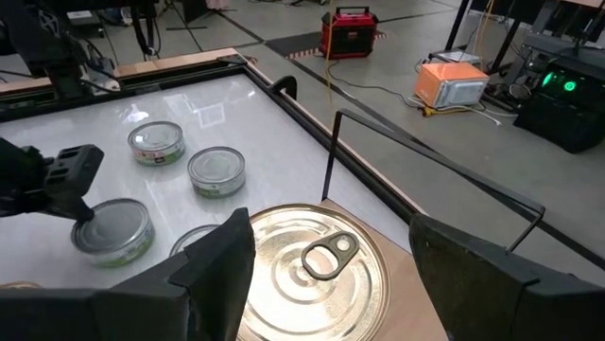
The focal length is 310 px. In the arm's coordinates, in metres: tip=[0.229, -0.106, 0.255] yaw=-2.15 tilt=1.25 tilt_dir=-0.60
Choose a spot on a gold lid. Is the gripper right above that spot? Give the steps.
Gold lid: pixel (305, 308)
Spot straight below the gripper: (323, 295)
Error right in the picture ≈ -0.008 m
Error up in the picture ≈ -0.006 m
Picture right, in the arm's axes = (cos(yaw), sin(yaw)) = (cos(-2.15), sin(-2.15)) = (-0.547, -0.837)
Picture up, in the arm's axes = (-sin(yaw), cos(yaw)) = (0.837, -0.547)
Move = error right * picture right + error up * picture up = -0.008 * (-0.547, -0.837) + (-0.006) * (0.837, -0.547) = (-0.001, 0.010) m
Target = tip + move = (0.229, -0.106) + (-0.001, 0.010) = (0.228, -0.096) m
Length of the move = sqrt((-0.001)^2 + 0.010^2) = 0.010 m
Lined up (within 0.02 m)? 0.010 < 0.02, so yes
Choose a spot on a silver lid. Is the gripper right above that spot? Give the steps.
Silver lid: pixel (118, 224)
Spot straight below the gripper: (323, 295)
Error right in the picture ≈ -0.230 m
Error up in the picture ≈ 0.177 m
Picture right, in the arm's axes = (cos(yaw), sin(yaw)) = (cos(-2.15), sin(-2.15)) = (-0.547, -0.837)
Picture up, in the arm's axes = (-sin(yaw), cos(yaw)) = (0.837, -0.547)
Move = error right * picture right + error up * picture up = -0.230 * (-0.547, -0.837) + 0.177 * (0.837, -0.547) = (0.274, 0.096) m
Target = tip + move = (0.229, -0.106) + (0.274, 0.096) = (0.503, -0.010) m
Length of the move = sqrt(0.274^2 + 0.096^2) = 0.290 m
Lined up (within 0.02 m)? 0.290 >= 0.02, so no
